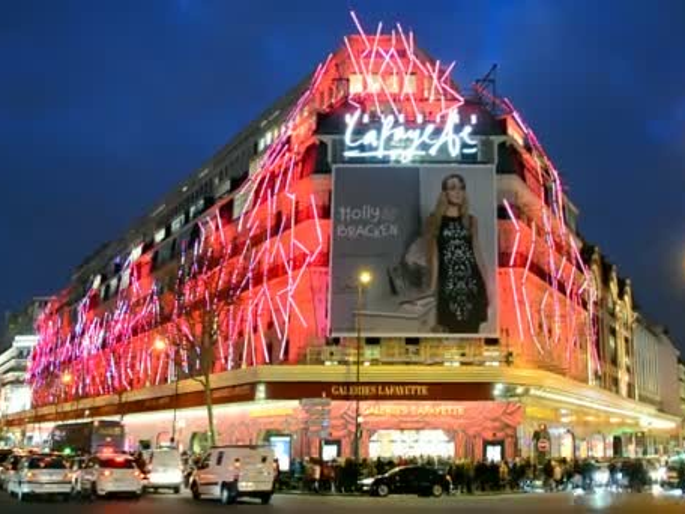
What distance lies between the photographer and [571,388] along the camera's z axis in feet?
166

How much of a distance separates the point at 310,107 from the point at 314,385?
21.2 m

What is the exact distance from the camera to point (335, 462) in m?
41.1

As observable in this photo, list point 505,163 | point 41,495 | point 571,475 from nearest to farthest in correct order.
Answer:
point 41,495
point 571,475
point 505,163

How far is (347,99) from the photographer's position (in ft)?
184

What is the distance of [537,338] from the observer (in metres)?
52.4

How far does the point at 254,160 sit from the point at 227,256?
36.6ft

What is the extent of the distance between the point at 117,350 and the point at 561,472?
45951 millimetres

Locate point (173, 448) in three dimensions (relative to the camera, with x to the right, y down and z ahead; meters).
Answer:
(-7.39, 8.37, 39.65)

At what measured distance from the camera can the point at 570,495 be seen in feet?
128

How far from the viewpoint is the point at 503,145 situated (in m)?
53.7

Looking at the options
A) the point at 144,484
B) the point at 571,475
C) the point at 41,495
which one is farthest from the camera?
the point at 571,475

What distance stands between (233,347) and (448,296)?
15.5m

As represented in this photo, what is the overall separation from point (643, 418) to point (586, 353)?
1034 centimetres

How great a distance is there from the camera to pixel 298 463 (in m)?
42.8

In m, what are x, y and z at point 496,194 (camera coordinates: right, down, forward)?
(8.71, -3.53, 51.72)

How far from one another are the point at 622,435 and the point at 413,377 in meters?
31.6

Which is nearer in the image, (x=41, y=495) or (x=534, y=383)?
(x=41, y=495)

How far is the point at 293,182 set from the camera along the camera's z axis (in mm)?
54416

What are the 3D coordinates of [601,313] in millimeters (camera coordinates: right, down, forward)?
(22619, 4917, 80045)

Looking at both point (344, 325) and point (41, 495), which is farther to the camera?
point (344, 325)

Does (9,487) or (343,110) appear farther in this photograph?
(343,110)

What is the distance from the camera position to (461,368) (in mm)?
46528
